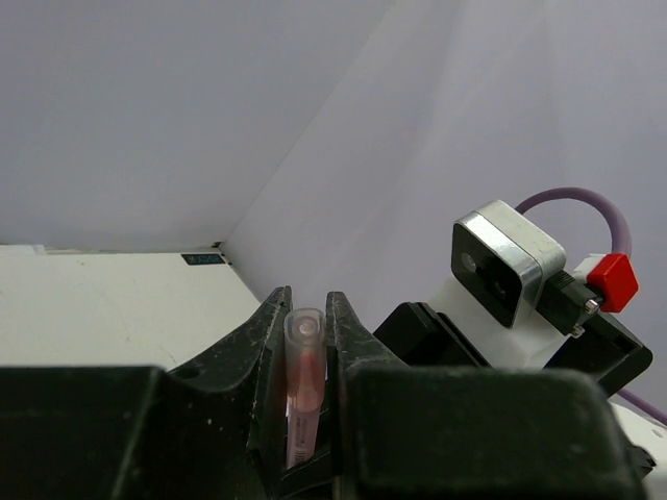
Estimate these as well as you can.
[request] Pixel (320, 91) vs pixel (155, 76), which is nearer the lens?
[reply] Pixel (155, 76).
[request] Depth of pixel (535, 335) from the viewer?
[reply] 169 mm.
[request] What's the 3D distance pixel (169, 177) to pixel (155, 76)?
[reply] 193 mm.
[request] How far into the scene is pixel (218, 163), counting from the camera?
[reply] 764 mm.
[request] Camera-to-pixel (169, 177) range?
[reply] 709 mm.
[request] From where this photo was taken, how far away is pixel (534, 152)?
[reply] 662 mm.
[request] Is pixel (437, 101) more than 1900 mm from where the picture was taken?
[reply] No.
